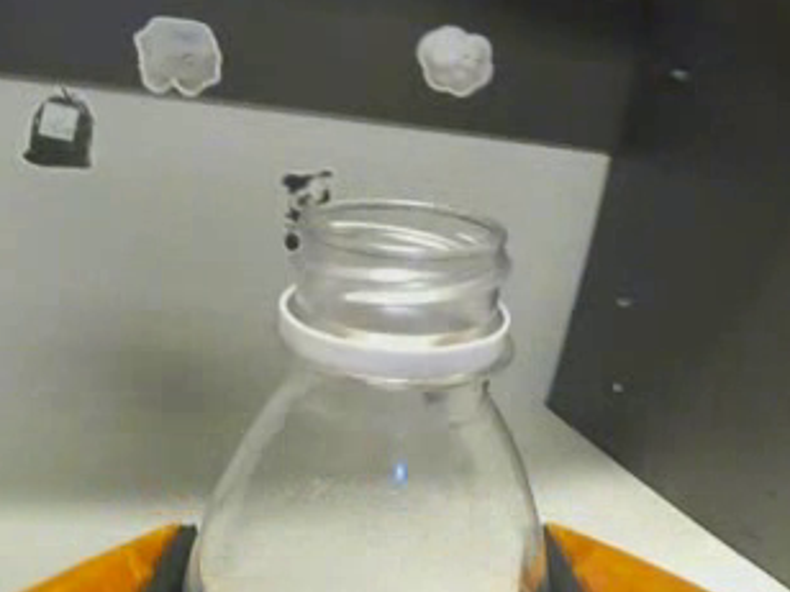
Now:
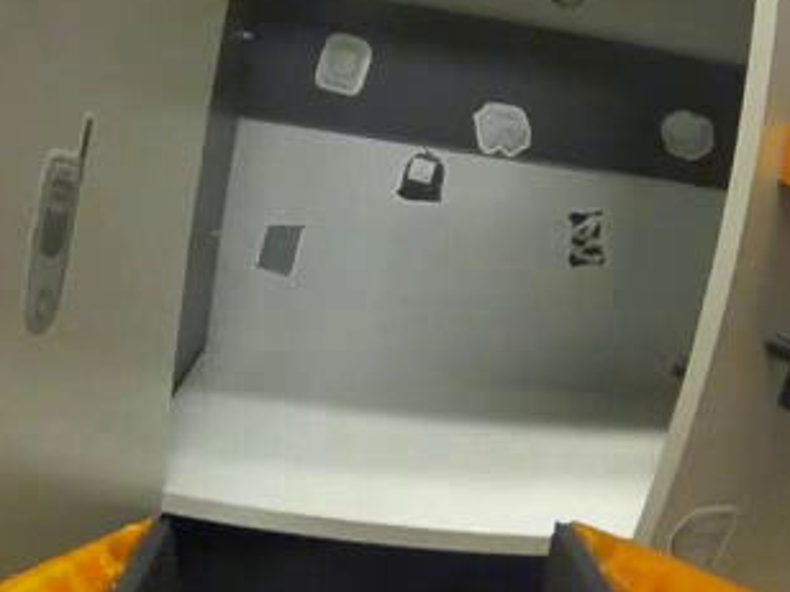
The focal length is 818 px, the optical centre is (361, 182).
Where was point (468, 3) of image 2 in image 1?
out of view
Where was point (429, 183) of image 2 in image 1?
[71, 139]
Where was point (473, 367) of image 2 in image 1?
[159, 396]
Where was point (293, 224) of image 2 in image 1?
out of view
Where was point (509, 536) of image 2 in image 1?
out of view
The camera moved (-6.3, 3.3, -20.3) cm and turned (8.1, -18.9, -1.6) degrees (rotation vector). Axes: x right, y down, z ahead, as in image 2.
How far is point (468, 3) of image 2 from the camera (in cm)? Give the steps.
Match in image 1: out of view, so can't triangulate
Depth by eye ≈ 61.9 cm
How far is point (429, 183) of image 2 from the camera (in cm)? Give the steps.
Match in image 1: (71, 139)
Lens distortion: too large to triangulate
Depth by eye ≈ 63.0 cm
